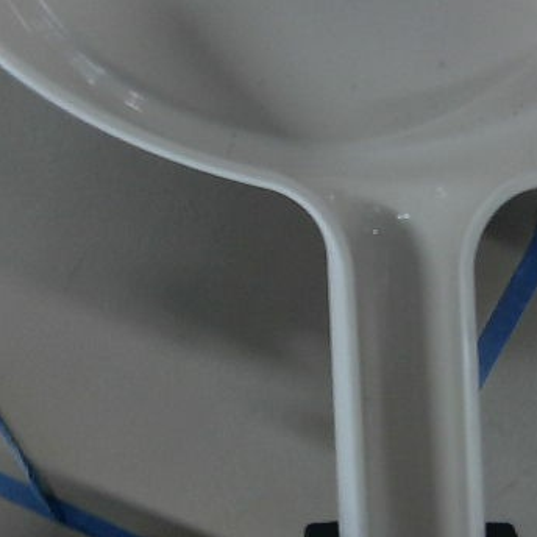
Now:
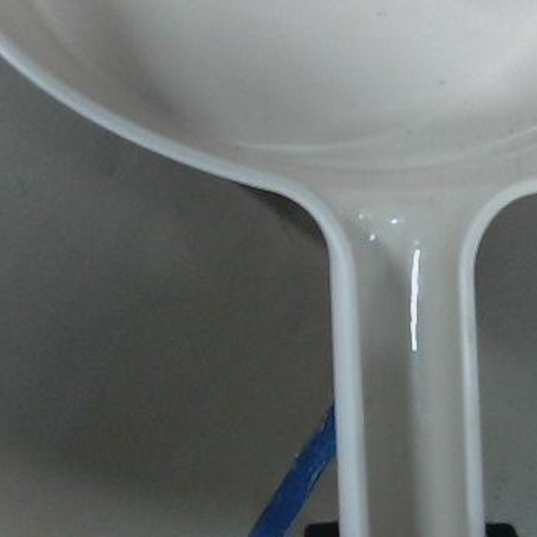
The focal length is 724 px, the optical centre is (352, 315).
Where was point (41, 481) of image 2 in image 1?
[241, 434]
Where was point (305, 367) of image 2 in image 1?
hidden
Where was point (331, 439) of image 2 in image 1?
hidden
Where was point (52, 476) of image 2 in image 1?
[249, 430]
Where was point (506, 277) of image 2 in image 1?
out of view
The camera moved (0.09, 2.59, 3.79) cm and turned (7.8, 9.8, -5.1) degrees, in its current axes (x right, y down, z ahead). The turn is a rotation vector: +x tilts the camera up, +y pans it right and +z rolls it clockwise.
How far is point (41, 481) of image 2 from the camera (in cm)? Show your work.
In image 1: (241, 434)
Lens distortion: small
With the camera's turn undone = (241, 434) rotated by (-7.8, -9.8, 5.1) degrees = (88, 529)
Parallax in y = 529 - 481 = 48 px
Pixels from centre = 529 - 315 = 214 px
Depth = (focal length * move down - pixels from centre * move ahead) / parallax = (724 * 2.59 - 214 * 3.79) / 48 = (1875.16 - 811.06) / 48 = 1064.1 / 48 = 22.2 cm
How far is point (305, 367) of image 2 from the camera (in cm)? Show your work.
In image 1: hidden, so can't triangulate
Depth by eye ≈ 23.6 cm
